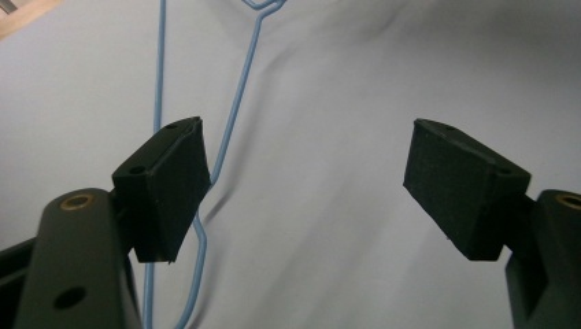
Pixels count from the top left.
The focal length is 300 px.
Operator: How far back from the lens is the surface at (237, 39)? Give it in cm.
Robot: ~26.4 cm.
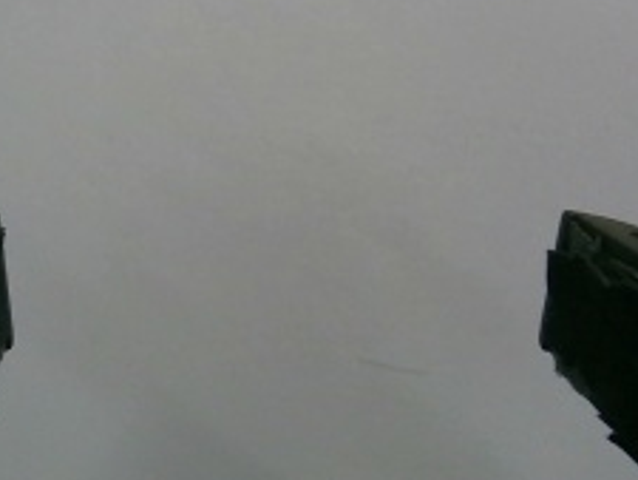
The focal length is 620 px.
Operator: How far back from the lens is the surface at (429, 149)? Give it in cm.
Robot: ~24.7 cm.
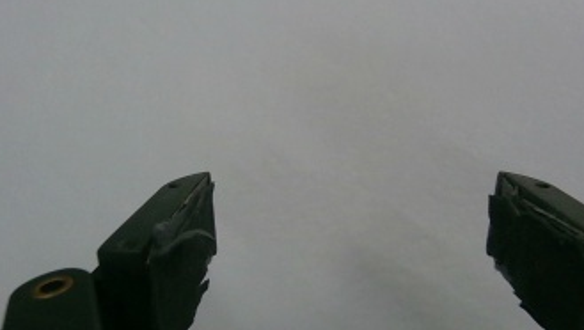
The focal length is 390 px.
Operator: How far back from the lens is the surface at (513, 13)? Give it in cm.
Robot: ~19.7 cm.
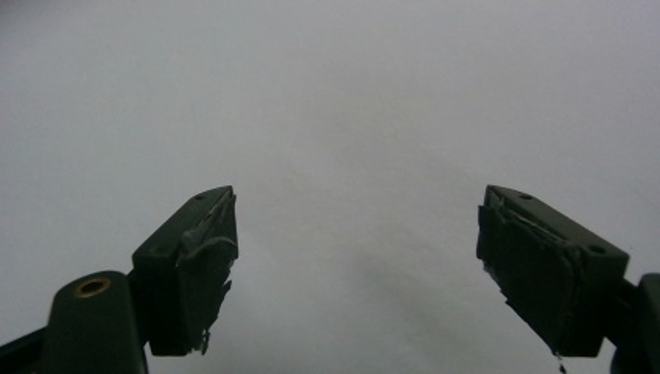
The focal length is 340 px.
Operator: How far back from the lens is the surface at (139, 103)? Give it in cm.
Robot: ~20.6 cm.
